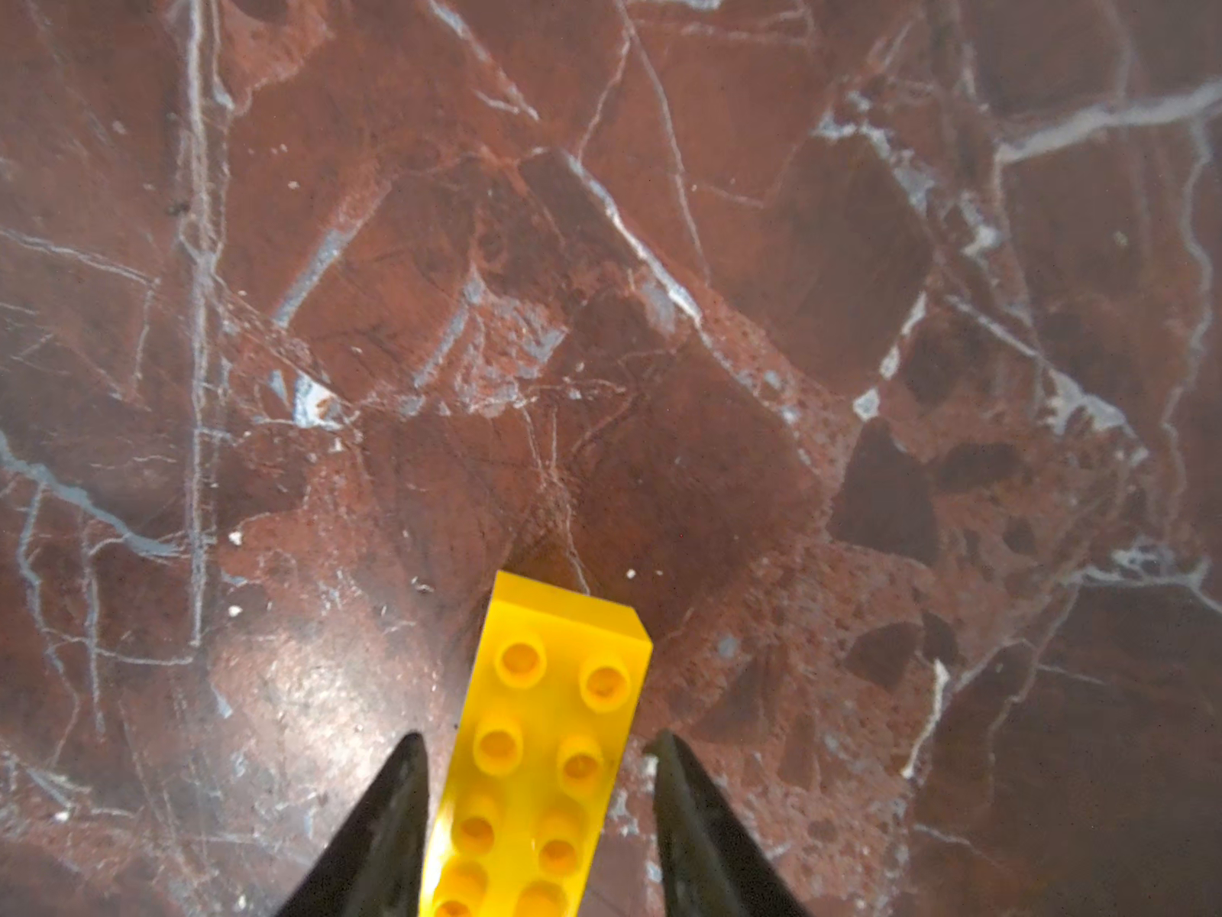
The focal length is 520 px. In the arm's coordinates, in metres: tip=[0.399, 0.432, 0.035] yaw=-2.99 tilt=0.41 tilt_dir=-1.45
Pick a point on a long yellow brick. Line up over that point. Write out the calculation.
Long yellow brick: pixel (551, 753)
Spot straight below the gripper: (540, 751)
Error right in the picture: about 0.002 m
Error up in the picture: about 0.000 m
Picture right, in the arm's axes = (cos(yaw), sin(yaw)) = (cos(-2.99), sin(-2.99)) = (-0.989, -0.151)
Picture up, in the arm's axes = (-sin(yaw), cos(yaw)) = (0.151, -0.989)
Move = error right * picture right + error up * picture up = 0.002 * (-0.989, -0.151) + 0.000 * (0.151, -0.989) = (-0.002, 0.000) m
Goal = tip + move = (0.399, 0.432) + (-0.002, 0.000) = (0.397, 0.432) m
Distance to move = sqrt((-0.002)^2 + 0.000^2) = 0.002 m
Lined up before moving (within 0.02 m)? 0.002 < 0.02, so yes
